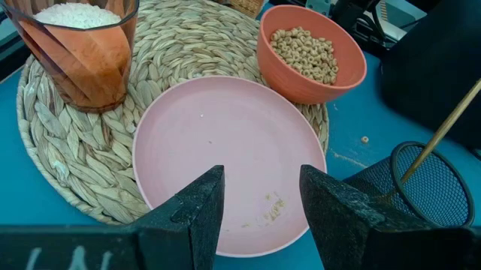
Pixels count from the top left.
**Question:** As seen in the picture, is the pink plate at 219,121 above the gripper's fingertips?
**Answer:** Yes.

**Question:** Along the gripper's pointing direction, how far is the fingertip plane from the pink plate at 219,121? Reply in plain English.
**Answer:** The forward distance from the fingertips along the tool axis to the pink plate at 219,121 is 180 millimetres.

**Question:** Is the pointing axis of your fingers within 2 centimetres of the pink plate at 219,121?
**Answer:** no

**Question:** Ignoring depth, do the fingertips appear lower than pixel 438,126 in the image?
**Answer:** Yes.

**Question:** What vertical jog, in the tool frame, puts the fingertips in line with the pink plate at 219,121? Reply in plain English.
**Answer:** For the arm to point straight at the pink plate at 219,121, its up/down shift in the end effector's frame is 25 millimetres down.

